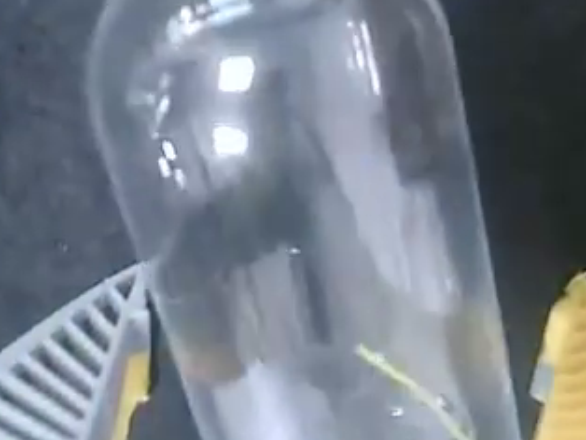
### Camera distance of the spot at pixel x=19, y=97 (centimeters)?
12.6

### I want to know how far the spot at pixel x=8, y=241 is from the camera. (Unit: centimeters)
13.5

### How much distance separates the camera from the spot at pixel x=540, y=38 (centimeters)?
12.0

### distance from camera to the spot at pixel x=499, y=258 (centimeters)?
13.3

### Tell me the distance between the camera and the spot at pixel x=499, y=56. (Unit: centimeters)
12.1

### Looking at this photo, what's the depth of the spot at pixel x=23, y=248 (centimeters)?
13.6

